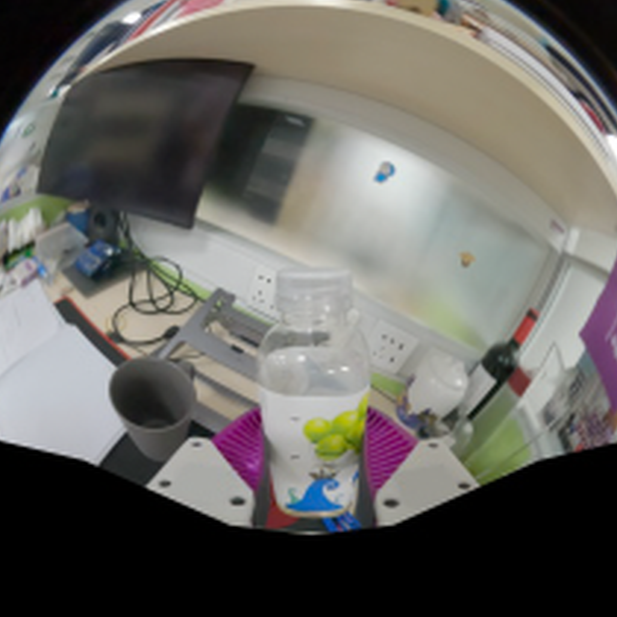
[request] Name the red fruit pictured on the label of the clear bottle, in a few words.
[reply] The fruit is green, not red.
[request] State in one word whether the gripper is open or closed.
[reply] Open
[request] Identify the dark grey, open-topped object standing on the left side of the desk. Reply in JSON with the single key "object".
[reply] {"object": "mug"}
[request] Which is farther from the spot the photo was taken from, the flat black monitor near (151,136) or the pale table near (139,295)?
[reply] the pale table
